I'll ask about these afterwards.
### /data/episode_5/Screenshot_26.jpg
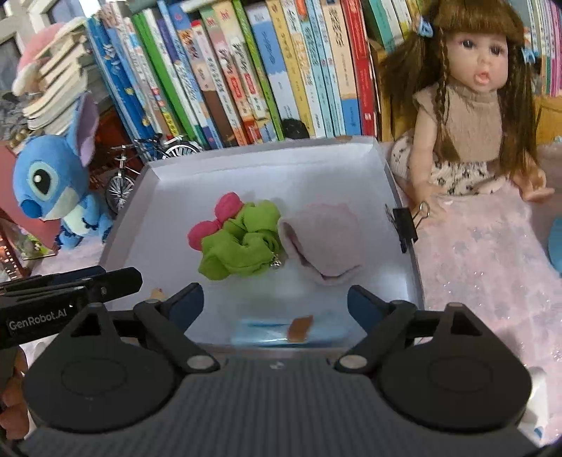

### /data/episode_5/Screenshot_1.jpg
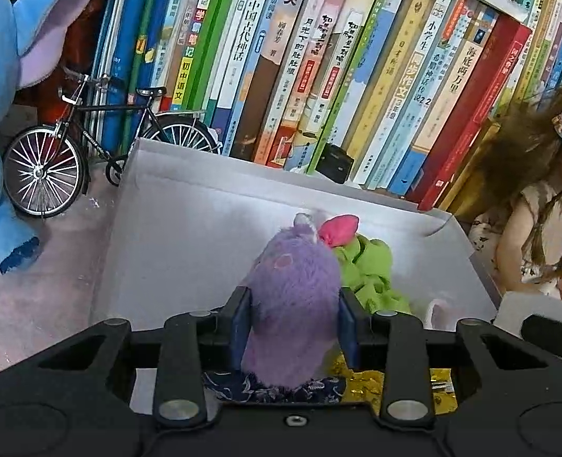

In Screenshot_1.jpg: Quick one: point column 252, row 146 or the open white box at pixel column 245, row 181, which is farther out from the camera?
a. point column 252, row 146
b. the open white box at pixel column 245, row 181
a
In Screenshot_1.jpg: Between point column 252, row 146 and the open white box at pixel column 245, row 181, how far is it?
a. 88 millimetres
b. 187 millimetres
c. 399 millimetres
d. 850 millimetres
a
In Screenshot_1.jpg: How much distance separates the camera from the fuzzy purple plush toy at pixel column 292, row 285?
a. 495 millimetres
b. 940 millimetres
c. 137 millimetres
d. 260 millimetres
c
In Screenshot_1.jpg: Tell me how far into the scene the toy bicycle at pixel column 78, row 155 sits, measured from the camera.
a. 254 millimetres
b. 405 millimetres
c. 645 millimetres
a
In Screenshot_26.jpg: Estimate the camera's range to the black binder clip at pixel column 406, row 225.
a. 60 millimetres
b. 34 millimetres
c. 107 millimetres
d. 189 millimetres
d
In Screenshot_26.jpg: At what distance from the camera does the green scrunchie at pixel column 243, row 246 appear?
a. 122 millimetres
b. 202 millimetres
b
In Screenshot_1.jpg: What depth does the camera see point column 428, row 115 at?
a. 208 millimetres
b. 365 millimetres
b
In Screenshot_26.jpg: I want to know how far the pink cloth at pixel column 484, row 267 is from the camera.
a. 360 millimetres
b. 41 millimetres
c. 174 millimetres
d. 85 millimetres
c
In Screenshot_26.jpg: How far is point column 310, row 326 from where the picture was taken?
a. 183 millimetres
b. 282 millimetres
a
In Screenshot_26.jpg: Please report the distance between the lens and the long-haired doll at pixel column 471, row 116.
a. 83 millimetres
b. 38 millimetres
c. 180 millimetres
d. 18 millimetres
c
